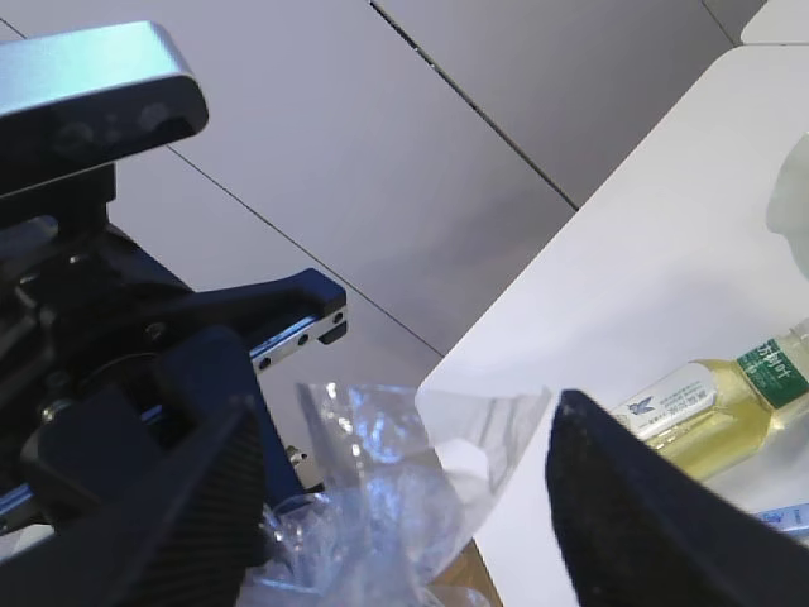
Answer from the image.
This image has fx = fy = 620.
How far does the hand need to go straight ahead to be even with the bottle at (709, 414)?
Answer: 10.2 in.
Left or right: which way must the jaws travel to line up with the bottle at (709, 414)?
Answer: Right.
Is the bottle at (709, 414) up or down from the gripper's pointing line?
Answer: Down.
